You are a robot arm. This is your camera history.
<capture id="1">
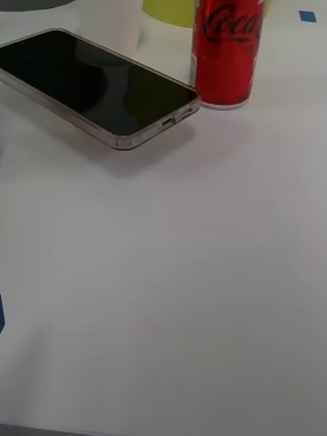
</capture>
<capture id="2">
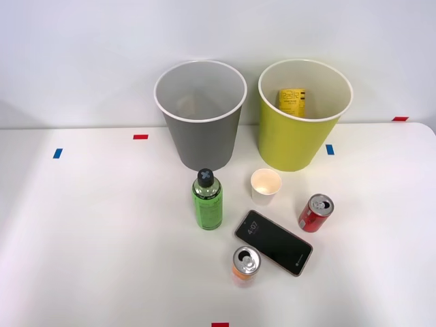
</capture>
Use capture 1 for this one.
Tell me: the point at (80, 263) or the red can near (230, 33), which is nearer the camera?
point at (80, 263)
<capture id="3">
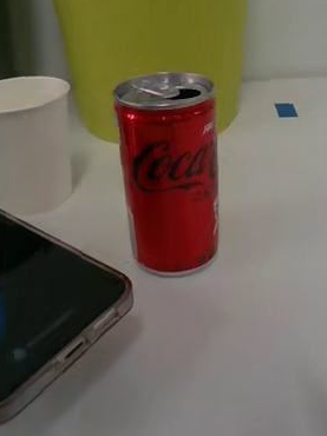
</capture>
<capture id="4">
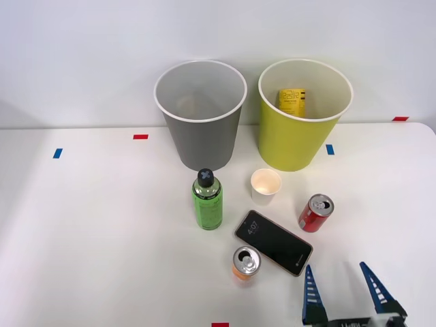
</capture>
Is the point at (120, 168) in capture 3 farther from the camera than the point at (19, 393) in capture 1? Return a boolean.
True
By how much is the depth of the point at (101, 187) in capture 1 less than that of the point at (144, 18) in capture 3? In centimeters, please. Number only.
5.2
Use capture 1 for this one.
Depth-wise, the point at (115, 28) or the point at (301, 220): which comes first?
point at (301, 220)
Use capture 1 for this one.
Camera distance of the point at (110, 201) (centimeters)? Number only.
28.4
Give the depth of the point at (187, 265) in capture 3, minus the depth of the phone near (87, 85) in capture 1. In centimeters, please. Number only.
-4.5
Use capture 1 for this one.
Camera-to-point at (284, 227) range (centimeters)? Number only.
27.5
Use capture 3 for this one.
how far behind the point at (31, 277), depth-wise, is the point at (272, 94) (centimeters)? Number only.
29.2
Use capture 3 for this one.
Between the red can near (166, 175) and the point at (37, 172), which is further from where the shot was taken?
point at (37, 172)
